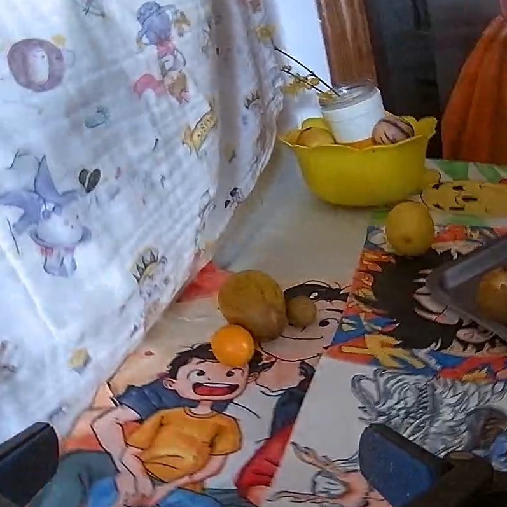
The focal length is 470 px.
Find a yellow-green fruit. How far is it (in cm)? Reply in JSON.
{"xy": [252, 300], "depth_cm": 37.6}
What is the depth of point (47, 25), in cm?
22.1
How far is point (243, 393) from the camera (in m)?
0.35
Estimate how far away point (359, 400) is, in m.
0.30
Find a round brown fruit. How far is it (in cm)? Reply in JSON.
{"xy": [503, 294], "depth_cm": 32.1}
